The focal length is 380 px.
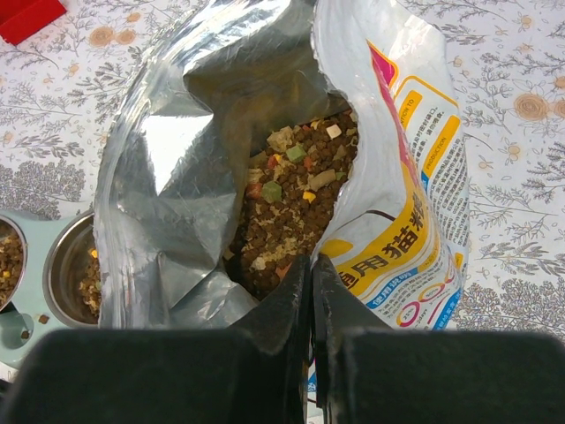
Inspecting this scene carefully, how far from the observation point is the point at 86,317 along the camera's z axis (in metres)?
0.393

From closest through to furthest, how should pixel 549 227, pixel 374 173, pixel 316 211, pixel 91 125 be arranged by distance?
pixel 374 173 < pixel 316 211 < pixel 549 227 < pixel 91 125

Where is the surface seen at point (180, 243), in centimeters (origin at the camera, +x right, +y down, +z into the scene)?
(-5.6, 1.7, 21.5)

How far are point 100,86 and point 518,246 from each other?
0.581 m

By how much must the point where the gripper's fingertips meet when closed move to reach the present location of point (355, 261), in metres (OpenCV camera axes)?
(0.020, 0.002, 0.015)

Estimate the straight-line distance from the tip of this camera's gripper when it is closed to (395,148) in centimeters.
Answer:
5.9

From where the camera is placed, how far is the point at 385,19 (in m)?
0.209

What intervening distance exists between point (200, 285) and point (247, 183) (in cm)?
10.9

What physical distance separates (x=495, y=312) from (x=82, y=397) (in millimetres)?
416

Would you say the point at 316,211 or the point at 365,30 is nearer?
the point at 365,30

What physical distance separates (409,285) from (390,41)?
0.135 metres

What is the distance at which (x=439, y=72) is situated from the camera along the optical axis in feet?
0.694

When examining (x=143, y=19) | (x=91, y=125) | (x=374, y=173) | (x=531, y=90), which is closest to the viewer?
(x=374, y=173)

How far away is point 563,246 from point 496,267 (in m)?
0.076

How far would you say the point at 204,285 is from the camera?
220 mm

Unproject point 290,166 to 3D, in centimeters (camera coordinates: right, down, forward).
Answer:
(0.7, -3.8, 32.3)

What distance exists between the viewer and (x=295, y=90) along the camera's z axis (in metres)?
0.276

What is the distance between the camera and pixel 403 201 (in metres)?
0.157

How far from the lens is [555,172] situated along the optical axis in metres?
0.406

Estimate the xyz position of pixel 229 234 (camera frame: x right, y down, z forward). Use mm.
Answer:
(-34, 15, 257)

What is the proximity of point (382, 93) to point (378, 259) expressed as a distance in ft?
0.243

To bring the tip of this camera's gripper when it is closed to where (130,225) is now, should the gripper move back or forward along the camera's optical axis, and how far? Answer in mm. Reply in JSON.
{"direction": "forward", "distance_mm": 45}

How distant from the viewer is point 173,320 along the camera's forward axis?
0.645ft

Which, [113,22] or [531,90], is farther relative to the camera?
[113,22]

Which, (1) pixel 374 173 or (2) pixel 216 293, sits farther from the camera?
(2) pixel 216 293

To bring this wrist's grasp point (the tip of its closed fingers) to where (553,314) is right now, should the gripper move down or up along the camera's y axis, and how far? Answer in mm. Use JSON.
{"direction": "down", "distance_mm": 82}

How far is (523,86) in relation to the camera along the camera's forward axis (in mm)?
452
